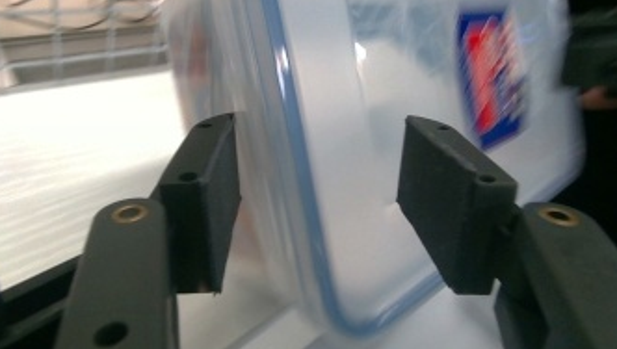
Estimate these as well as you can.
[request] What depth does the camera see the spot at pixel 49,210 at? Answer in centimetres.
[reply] 35.1 cm
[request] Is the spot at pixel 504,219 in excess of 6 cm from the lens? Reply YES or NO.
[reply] YES
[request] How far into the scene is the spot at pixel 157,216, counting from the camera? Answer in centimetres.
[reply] 7.4 cm
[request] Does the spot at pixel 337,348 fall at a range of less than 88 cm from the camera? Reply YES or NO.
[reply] YES
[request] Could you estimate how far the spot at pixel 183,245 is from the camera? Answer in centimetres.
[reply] 8.2 cm
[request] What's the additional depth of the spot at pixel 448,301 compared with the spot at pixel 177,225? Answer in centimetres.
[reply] 38.0 cm
